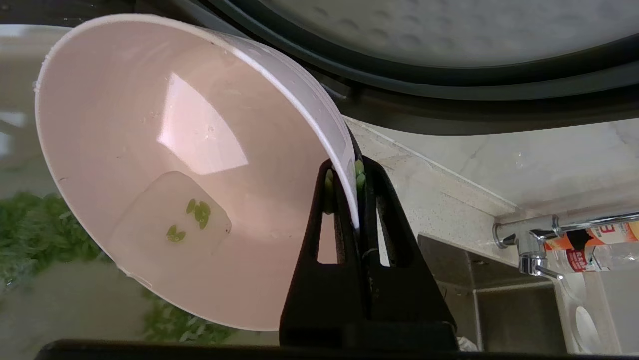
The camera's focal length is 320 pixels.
- checking depth order, pixel (243,305) or pixel (397,171) nearer the camera?
- Pretty sure it's pixel (243,305).
- checking depth order, pixel (552,116) or pixel (102,89) nearer the camera?
- Pretty sure it's pixel (102,89).
- checking depth order, pixel (137,115) or pixel (252,251) nearer the camera?
- Pretty sure it's pixel (137,115).
- please estimate depth for pixel (201,235)
- About 0.20 m from the camera.
